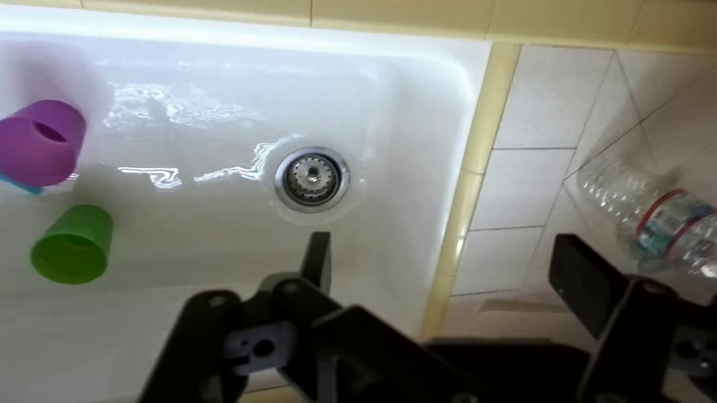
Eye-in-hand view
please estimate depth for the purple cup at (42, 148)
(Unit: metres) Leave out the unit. 0.473
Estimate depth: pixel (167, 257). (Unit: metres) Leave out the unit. 0.611
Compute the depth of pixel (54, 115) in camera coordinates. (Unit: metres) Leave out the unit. 0.439
